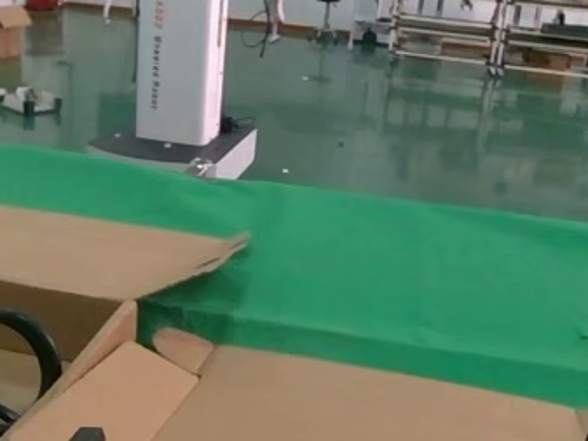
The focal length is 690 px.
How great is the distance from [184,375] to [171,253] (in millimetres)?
179

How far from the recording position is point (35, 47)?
5.545 metres

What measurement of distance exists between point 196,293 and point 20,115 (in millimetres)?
3703

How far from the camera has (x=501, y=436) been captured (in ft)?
1.332

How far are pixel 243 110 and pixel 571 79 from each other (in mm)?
3212

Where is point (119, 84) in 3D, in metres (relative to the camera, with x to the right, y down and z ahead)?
(-1.214, -0.950, 4.696)

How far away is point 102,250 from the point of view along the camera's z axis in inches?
22.67

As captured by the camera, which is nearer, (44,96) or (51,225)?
(51,225)

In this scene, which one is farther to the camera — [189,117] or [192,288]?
[189,117]

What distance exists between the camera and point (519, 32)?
5759mm

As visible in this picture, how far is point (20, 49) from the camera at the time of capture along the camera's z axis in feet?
17.950

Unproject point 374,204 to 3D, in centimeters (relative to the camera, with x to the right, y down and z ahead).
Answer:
(9.0, -1.9, 77.0)

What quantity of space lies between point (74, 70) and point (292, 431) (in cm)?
497.0

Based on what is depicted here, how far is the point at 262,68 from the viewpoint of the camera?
543.5 cm

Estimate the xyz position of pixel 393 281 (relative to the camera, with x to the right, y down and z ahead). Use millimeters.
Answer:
(86, 52, 601)

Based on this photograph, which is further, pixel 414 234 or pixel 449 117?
pixel 449 117

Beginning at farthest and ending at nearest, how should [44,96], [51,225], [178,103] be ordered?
[44,96] → [178,103] → [51,225]

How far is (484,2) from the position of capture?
5898 mm

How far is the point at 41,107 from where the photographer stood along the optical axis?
393.3cm

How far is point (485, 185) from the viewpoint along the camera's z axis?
3371 millimetres

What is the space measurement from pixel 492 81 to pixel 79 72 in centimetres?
332.4

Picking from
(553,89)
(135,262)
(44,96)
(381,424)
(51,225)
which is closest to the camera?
(381,424)

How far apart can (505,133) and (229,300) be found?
403.5 cm
